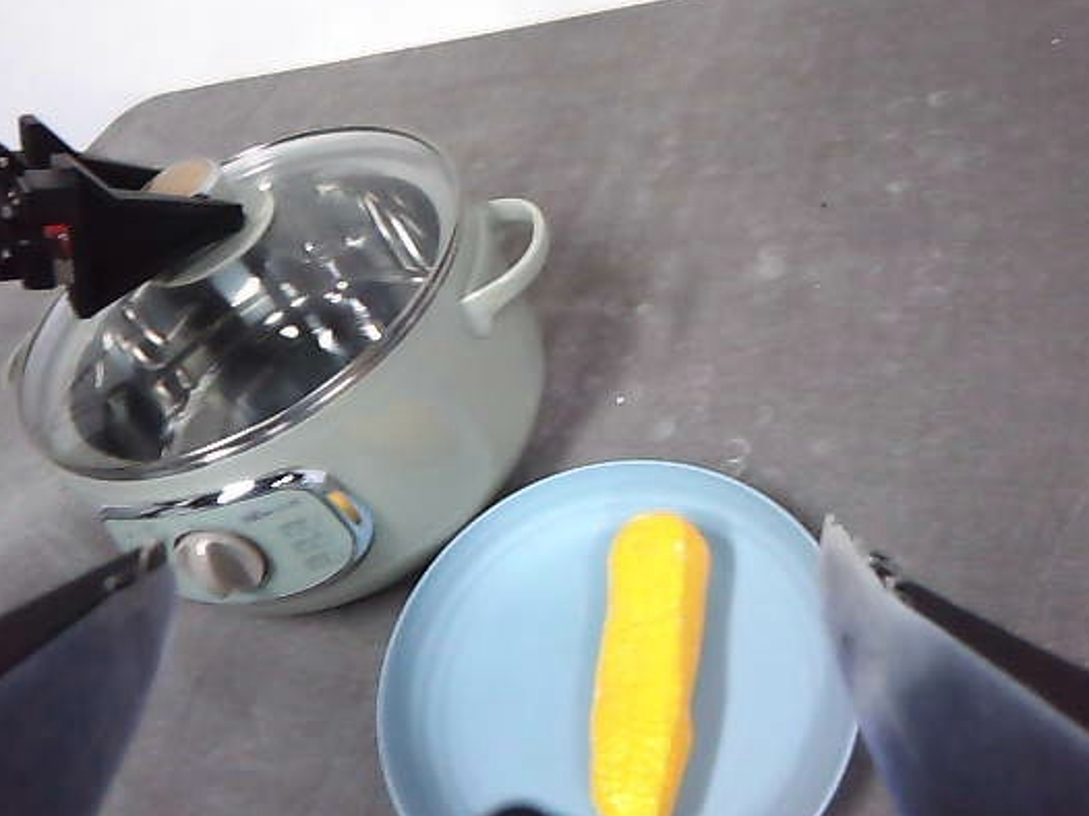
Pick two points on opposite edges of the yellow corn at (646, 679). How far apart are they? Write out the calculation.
Actual span ≈ 3.8 cm
Edge pixels: (594, 674), (693, 685)
Apparent span = √((693 - 594)² + (685 - 674)²) = 100 px
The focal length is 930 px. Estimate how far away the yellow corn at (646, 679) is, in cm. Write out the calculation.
Depth = focal length · actual span / apparent span = 930 · 3.8 / 100 = 35.3 cm
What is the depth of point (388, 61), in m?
0.90
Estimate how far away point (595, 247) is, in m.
0.60
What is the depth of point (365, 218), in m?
0.52
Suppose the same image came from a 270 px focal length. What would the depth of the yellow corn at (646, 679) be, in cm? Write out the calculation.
Depth = focal length · actual span / apparent span = 270 · 3.8 / 100 = 10.3 cm
